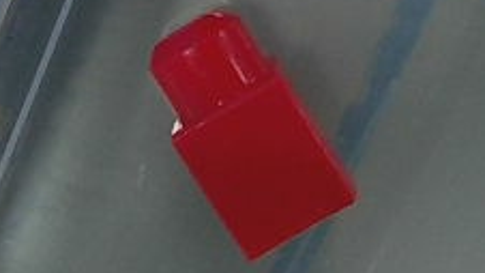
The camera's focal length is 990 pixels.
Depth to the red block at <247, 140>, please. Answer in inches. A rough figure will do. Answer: In camera coordinates, the red block at <247, 140> has a depth of 9 inches.
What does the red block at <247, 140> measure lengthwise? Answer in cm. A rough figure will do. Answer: At full length, the red block at <247, 140> measures close to 6 centimeters.
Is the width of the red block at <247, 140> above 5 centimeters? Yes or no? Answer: no
